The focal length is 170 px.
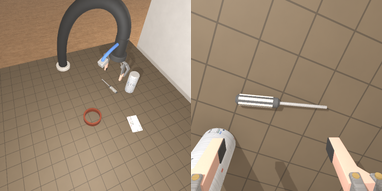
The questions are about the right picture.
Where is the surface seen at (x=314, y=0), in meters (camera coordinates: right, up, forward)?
(0.035, 0.120, 0.218)

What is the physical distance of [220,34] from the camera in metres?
0.222

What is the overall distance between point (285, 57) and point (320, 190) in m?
0.253

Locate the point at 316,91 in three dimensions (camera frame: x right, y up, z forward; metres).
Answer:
(0.045, 0.006, 0.258)

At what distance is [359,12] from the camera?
0.227 meters

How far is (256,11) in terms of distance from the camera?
8.54 inches

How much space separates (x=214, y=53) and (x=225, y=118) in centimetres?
9.9

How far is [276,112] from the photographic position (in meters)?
0.265

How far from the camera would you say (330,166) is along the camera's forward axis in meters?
0.307

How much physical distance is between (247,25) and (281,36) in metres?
0.046

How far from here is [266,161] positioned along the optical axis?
0.294 m

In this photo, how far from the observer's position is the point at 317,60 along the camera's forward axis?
0.799ft

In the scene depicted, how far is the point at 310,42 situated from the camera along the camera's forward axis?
0.235m

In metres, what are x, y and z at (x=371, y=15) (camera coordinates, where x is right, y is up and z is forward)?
(0.111, 0.105, 0.229)

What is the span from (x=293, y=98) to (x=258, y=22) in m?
0.116

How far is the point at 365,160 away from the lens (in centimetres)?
30.7

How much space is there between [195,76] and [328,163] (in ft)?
0.847
